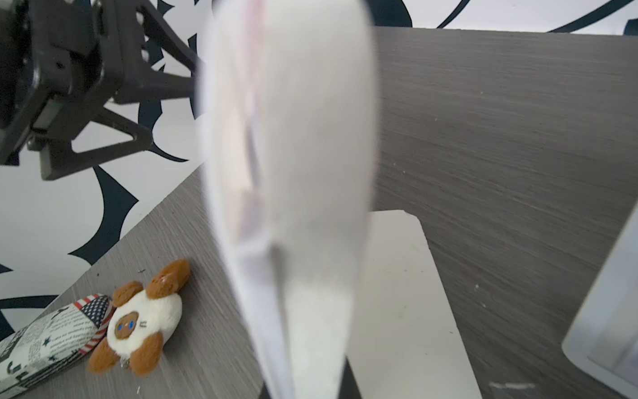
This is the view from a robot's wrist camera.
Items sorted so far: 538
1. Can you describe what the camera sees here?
A blurry white object fills the middle of the view, close to the camera, above a dark grey wood-grain surface. A brown-and-white plush toy and a newsprint-patterned item lie at the lower left, with a flat white item behind the blurry object and part of a pale, clear-looking item at the right edge. Black mechanical parts show at the upper left, in front of a white background with dark curved shapes.
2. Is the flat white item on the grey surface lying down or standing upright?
Lying down
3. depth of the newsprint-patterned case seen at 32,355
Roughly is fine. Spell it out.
Thirty centimetres.
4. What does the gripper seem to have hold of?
A blurry white, soft-looking object
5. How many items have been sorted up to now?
So far, 538 items have been sorted.
